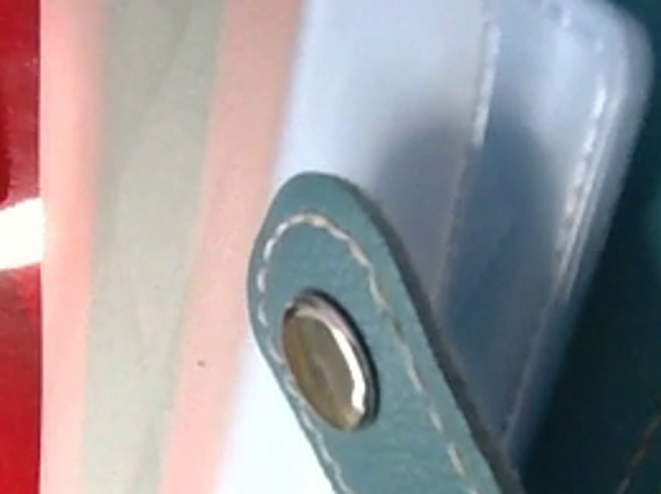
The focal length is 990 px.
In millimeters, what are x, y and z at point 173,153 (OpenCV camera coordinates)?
(-14, -8, 94)

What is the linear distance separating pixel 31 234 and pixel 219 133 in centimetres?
2.6

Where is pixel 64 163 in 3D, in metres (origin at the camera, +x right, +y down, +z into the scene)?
(-0.026, -0.008, 0.100)

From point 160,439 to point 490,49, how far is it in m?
0.06

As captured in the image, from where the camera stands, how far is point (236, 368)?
0.324ft

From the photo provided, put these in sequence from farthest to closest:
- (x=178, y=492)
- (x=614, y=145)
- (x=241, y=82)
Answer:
(x=178, y=492)
(x=241, y=82)
(x=614, y=145)

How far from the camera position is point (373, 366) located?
2.56 inches

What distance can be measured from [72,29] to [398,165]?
0.04 meters

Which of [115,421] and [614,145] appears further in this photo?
[115,421]

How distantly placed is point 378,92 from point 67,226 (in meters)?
0.04

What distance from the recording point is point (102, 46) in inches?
3.69

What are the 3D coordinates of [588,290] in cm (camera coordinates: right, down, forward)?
(1.7, 0.3, 6.5)

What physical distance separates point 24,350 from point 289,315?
5.0 centimetres

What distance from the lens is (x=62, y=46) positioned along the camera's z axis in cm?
9.6

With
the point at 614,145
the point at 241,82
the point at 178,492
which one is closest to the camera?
the point at 614,145

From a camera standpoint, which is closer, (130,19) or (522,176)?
(522,176)

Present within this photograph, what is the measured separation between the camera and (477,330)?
68 millimetres

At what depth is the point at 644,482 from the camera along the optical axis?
0.06 metres

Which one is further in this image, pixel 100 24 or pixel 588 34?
pixel 100 24

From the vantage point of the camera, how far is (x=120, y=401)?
0.11 meters

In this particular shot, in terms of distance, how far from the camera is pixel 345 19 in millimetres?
78

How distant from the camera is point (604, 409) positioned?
0.213 feet
